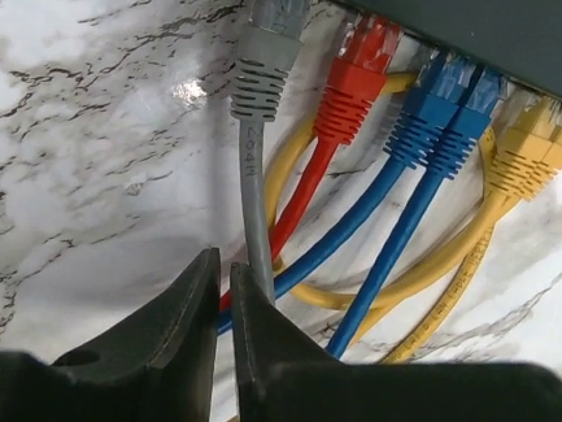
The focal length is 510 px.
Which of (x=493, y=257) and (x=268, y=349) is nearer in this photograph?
(x=268, y=349)

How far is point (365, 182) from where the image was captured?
0.572 ft

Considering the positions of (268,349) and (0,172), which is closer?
(268,349)

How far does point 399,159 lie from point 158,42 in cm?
7.8

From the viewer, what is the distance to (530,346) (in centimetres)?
26.7

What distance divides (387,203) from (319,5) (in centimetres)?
7.4

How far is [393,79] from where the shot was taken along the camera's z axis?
6.13 inches

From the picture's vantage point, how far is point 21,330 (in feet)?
0.479

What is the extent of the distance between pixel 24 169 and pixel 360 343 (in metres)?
0.146

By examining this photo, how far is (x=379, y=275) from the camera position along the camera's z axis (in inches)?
6.77

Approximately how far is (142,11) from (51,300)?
87mm

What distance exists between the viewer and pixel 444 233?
7.93 inches

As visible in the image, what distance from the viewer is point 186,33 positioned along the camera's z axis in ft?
0.419

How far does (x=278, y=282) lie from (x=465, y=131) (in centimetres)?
7.3

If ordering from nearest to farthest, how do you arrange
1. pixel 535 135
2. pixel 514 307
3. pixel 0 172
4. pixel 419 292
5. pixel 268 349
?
pixel 268 349, pixel 0 172, pixel 535 135, pixel 419 292, pixel 514 307

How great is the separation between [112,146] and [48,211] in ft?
0.082

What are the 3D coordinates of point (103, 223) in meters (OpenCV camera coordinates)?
(-0.051, 0.004, 0.142)

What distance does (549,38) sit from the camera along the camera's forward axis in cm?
14.4

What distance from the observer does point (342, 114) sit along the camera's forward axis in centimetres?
14.0

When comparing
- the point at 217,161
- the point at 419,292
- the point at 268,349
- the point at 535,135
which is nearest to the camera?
the point at 268,349

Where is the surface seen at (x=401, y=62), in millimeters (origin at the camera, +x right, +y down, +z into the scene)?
(37, -45, 158)

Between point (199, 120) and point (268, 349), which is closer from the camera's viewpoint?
point (268, 349)

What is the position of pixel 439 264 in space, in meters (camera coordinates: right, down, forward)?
(0.060, 0.020, 0.199)
